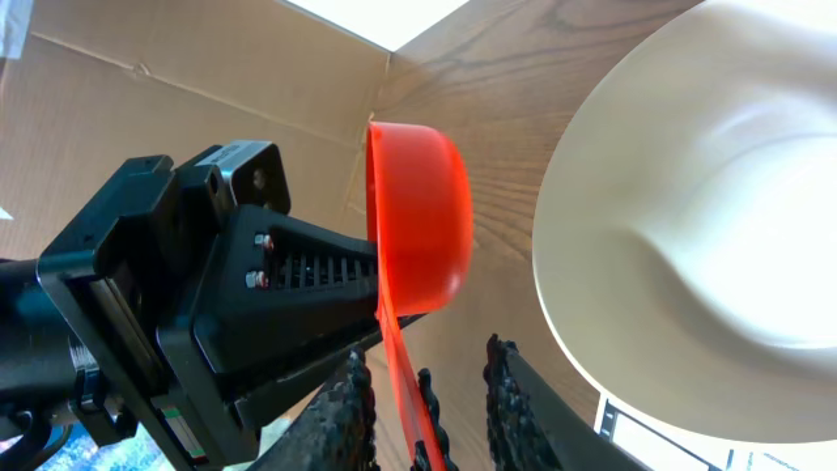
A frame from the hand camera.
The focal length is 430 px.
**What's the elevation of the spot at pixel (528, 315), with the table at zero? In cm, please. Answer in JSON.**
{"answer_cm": 0.0}

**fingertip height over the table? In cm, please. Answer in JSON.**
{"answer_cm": 20.5}

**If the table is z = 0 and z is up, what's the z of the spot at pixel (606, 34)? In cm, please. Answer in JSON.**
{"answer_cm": 0.0}

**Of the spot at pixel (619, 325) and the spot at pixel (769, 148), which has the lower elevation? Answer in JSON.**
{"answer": "spot at pixel (769, 148)"}

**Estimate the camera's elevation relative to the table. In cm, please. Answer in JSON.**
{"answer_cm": 25.5}

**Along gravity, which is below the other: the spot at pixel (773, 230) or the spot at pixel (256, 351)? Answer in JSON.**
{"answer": "spot at pixel (773, 230)"}

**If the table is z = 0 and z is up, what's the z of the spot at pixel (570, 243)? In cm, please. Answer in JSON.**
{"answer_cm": 8.6}

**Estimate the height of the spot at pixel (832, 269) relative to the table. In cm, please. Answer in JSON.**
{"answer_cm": 3.6}

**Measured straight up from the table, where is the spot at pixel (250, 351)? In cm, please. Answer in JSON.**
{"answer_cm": 23.5}

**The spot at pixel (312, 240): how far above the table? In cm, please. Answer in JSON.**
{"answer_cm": 22.0}

